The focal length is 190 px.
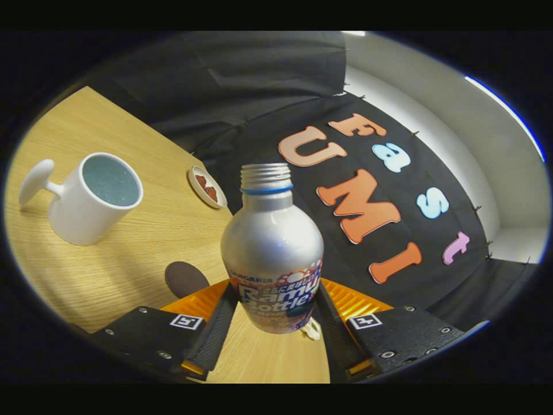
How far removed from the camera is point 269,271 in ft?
0.308

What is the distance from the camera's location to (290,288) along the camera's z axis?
100 mm

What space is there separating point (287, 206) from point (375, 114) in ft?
4.663

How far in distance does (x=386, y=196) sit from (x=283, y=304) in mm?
1031

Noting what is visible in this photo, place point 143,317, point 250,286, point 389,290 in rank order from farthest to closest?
point 389,290 → point 250,286 → point 143,317

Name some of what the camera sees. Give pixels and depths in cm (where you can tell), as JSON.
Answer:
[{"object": "dark coaster", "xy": [184, 279]}, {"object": "small dish", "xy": [207, 186]}, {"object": "bottle", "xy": [272, 253], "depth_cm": 9.3}, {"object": "white cup", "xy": [91, 199]}]

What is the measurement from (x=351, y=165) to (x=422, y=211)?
533 mm

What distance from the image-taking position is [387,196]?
923 mm

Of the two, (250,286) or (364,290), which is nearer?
(250,286)

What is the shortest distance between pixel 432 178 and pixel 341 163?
0.629m

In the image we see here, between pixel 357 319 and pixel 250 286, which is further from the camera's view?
pixel 250 286

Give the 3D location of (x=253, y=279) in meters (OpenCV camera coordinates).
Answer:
(-0.013, 0.046, 0.098)

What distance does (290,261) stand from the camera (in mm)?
95

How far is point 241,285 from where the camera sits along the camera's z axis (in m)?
0.105

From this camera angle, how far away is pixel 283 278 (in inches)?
3.78

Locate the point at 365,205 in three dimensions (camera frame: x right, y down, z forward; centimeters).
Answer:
(47.9, -1.6, 93.9)

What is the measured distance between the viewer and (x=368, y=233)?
89.7cm

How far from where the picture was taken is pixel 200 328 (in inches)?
2.48
